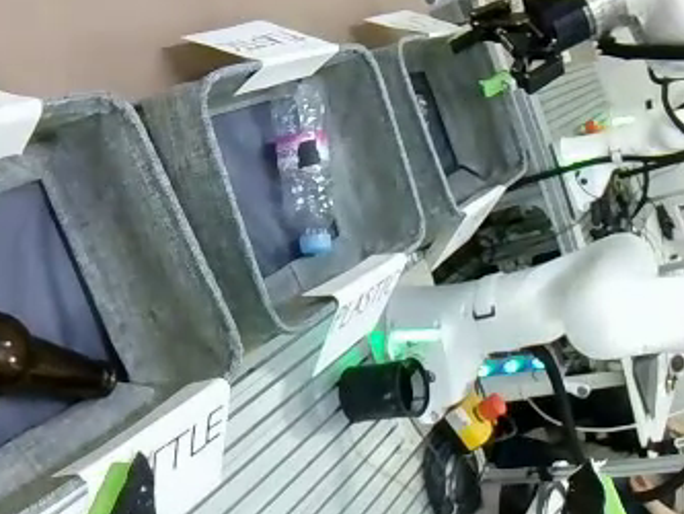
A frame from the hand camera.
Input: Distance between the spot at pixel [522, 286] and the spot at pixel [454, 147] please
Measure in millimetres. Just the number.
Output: 244
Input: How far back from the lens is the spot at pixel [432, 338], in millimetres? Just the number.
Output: 1114
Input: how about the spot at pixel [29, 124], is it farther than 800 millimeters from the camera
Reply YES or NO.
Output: NO
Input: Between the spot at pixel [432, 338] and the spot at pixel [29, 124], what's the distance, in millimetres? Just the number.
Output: 778
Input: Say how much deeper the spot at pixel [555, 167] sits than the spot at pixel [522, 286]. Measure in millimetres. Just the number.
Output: 1365
